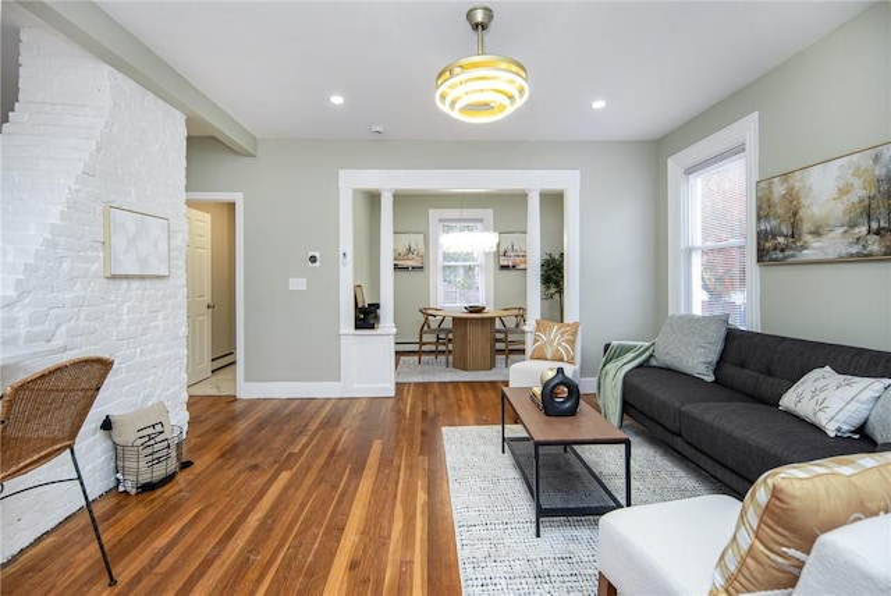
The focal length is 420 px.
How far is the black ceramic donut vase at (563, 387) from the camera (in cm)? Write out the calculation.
Edges: (560, 367), (560, 416)
Real size ≈ 27.4 cm
Size in the image = 416 - 367 = 49 px
Depth = focal length * real size / size in the image = 420 * 27.4 / 49 = 234.9 cm
